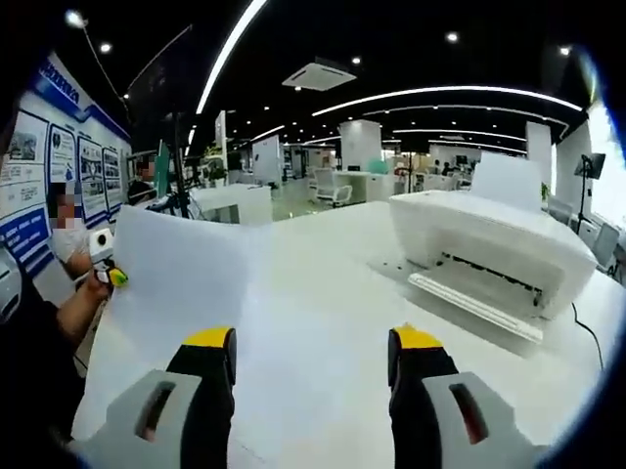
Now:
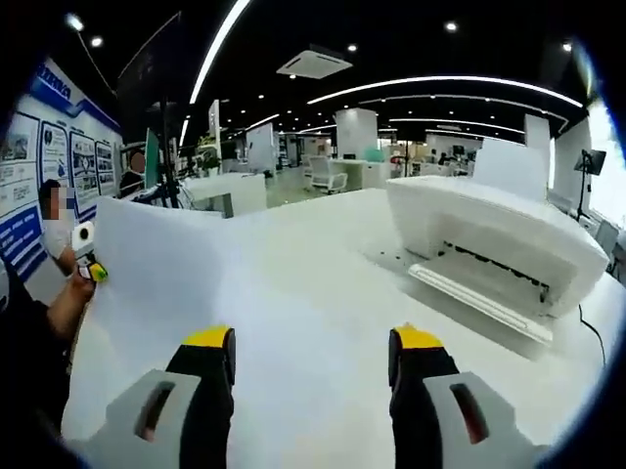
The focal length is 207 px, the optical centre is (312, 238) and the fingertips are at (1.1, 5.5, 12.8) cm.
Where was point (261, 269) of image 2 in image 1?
[273, 278]
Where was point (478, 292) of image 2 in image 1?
[473, 298]
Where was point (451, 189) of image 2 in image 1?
[451, 205]
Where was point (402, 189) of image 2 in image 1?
[404, 205]
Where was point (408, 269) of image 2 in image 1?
[408, 277]
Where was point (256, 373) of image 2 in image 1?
[260, 376]
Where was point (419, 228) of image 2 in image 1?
[419, 240]
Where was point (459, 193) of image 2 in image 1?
[458, 210]
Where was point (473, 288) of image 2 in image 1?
[469, 294]
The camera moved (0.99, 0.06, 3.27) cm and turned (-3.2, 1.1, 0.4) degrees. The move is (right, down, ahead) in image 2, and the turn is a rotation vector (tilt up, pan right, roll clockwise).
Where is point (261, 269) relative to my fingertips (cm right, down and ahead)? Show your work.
Same point in image 1: (273, 278)
Lens distortion: small
With the camera's turn undone = (273, 278) rotated by (3.2, -1.1, -0.4) degrees = (269, 267)
Shift in x = 269 - 261 = 8 px, too small to triangulate
Depth ~ 36.1 cm
Right of the camera ~ -9.1 cm
Down from the camera ~ 5.6 cm
From the fingertips = (right, down, depth) - fingertips = (-9.1, 5.6, 36.1) - (1.1, 5.5, 12.8) = (-10.2, 0.1, 23.3) cm
If I closed now, would that point be between the fingertips? no
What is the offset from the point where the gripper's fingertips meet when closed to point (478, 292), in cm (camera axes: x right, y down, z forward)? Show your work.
Same point in image 1: (473, 298)
Lens distortion: noticeable, but triangulation still works here
With the camera's turn undone = (473, 298) rotated by (3.2, -1.1, -0.4) degrees = (465, 284)
Shift in x = 465 - 478 = -13 px
Pixels from centre = 465 - 312 = 153 px
Depth = (focal length * move right - pixels from centre * move ahead) / shift = (207 * 0.99 - 153 * 3.27) / (-13) = (204.93 - 500.31) / (-13) = -295.38 / (-13) = 22.7 cm
Right of the camera ~ 25.1 cm
Down from the camera ~ 8.2 cm
From the fingertips = (right, down, depth) - fingertips = (25.1, 8.2, 22.7) - (1.1, 5.5, 12.8) = (24.0, 2.7, 9.9) cm
If I closed now, would that point be between the fingertips? no
